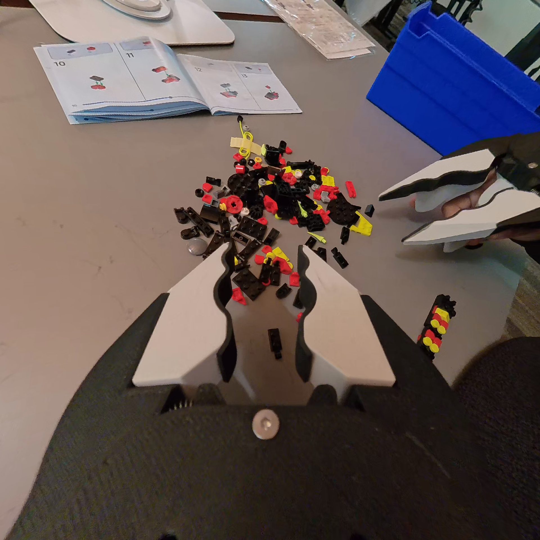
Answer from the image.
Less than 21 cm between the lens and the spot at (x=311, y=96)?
No
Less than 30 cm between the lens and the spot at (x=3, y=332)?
Yes
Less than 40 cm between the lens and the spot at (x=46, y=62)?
Yes
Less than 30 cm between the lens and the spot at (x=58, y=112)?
Yes
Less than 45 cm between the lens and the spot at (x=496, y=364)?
Yes
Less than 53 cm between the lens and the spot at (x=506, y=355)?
Yes
